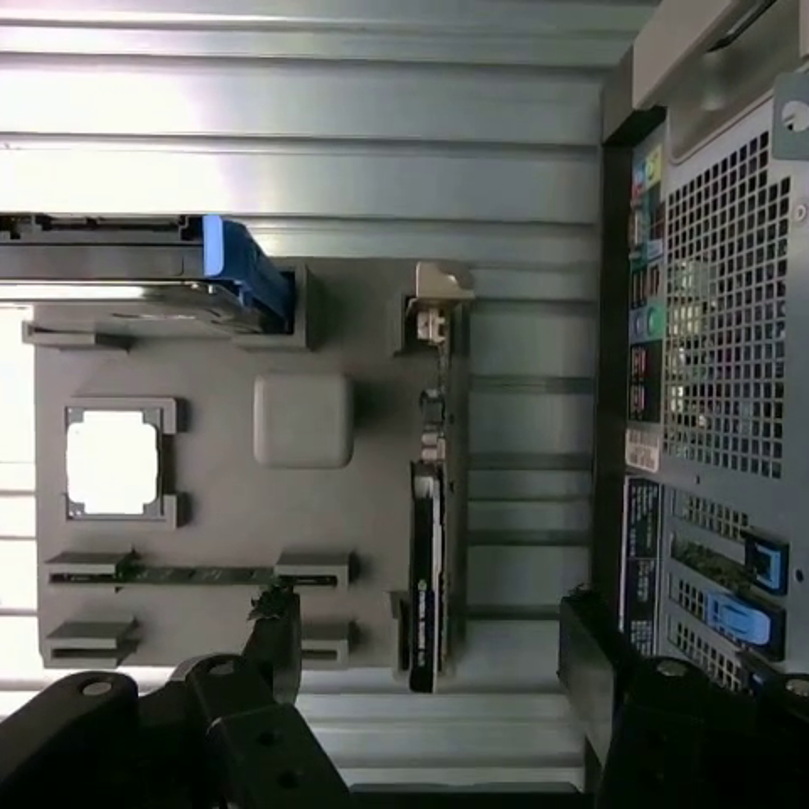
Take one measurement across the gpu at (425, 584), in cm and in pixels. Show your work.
Actual span ≈ 9.2 cm
Endpoints: (423, 692), (429, 464)
Apparent span = √((429 - 423)² + (692 - 464)²) = 228 px
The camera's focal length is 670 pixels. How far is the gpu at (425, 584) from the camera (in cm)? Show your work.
Distance from the camera = focal length × actual span / apparent span = 670 × 9.2 / 228 = 27.0 cm
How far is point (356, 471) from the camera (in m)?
0.336
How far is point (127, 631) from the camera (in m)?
0.329
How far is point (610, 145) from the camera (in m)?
0.319
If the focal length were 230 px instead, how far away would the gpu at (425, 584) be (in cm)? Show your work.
Distance from the camera = focal length × actual span / apparent span = 230 × 9.2 / 228 = 9.3 cm
